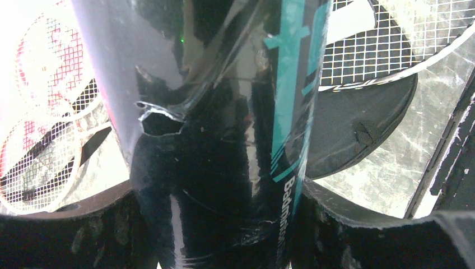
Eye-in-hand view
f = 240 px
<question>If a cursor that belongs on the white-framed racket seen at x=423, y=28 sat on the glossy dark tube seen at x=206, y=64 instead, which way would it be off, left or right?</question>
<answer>left</answer>
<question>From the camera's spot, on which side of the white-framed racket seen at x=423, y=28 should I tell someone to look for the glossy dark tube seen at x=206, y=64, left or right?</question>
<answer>left</answer>
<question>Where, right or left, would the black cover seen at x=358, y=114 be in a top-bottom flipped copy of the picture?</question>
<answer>right</answer>
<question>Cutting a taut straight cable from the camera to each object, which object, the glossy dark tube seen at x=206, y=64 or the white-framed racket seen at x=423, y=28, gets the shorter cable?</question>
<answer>the glossy dark tube</answer>
